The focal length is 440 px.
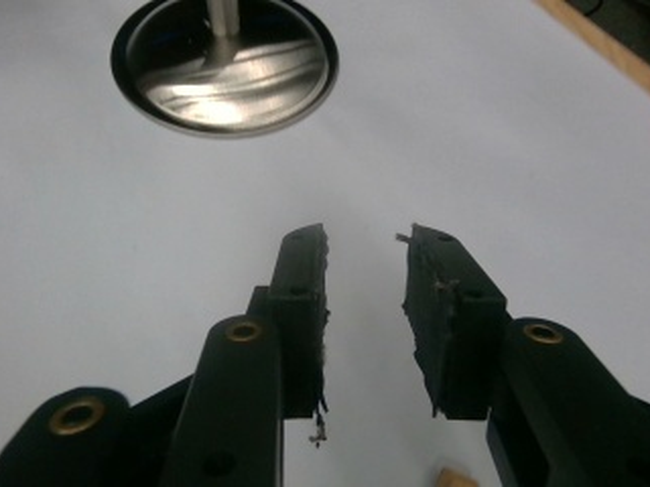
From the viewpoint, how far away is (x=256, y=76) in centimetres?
28.0

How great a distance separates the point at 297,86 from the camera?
0.281 m

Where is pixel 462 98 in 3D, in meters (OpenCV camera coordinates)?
(0.093, -0.099, 0.300)

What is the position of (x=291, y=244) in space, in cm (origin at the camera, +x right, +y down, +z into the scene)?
(-0.7, 0.0, 9.8)

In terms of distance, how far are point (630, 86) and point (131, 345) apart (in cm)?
37.4

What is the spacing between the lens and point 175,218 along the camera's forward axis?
0.764 ft

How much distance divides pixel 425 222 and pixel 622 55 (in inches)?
10.51

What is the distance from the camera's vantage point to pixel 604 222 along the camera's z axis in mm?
263

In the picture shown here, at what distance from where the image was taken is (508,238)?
250 millimetres

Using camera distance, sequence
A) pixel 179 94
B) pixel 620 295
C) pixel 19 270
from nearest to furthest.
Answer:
pixel 19 270 → pixel 620 295 → pixel 179 94

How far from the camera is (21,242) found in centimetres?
21.7

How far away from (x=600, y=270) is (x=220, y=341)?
0.245 meters

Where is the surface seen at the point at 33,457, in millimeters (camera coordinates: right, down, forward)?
(-34, 25, 51)

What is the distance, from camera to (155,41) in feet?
0.942

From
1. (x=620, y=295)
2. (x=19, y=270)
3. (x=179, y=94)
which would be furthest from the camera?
(x=179, y=94)

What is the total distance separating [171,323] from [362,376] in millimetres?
93

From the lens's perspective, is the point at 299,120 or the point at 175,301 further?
the point at 299,120

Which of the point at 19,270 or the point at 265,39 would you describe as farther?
the point at 265,39

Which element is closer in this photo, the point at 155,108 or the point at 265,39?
the point at 155,108

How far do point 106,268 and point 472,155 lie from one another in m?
0.220

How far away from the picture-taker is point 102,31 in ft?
0.960

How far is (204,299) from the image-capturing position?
8.43 inches

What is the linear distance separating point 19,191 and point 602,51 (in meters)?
0.431
